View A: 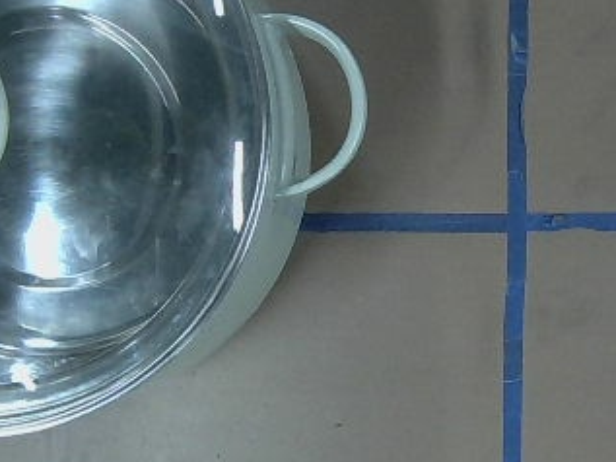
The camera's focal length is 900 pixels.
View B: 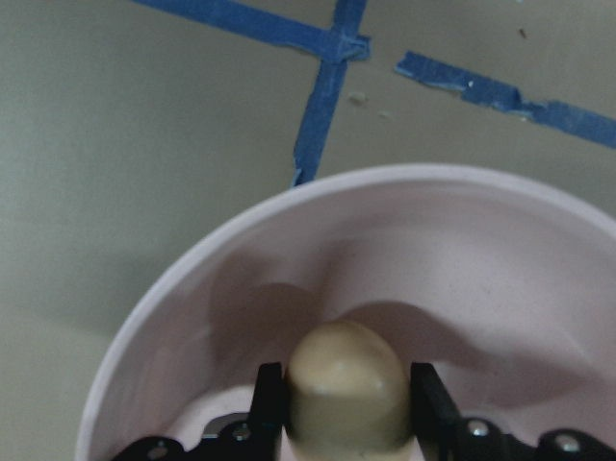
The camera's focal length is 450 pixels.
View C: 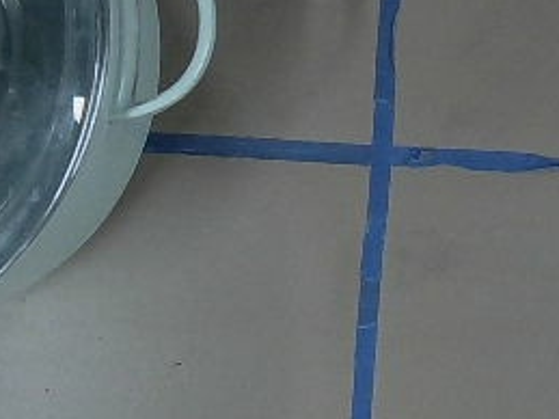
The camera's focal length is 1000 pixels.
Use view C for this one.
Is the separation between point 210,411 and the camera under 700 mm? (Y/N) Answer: Y
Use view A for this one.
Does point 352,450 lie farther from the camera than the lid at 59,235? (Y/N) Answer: Y
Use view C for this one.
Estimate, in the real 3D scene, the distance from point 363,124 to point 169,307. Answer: 130 mm
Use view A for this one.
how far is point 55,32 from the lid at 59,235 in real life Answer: 89 mm
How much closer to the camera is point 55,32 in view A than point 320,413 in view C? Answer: 85 mm
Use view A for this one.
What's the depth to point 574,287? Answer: 458 mm
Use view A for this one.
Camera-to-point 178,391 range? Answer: 482 mm
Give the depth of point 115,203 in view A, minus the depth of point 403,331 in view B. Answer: 236 mm
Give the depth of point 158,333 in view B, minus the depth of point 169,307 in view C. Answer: -345 mm
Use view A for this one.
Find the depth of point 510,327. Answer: 462 mm
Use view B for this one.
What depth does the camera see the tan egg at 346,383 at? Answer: 130 mm
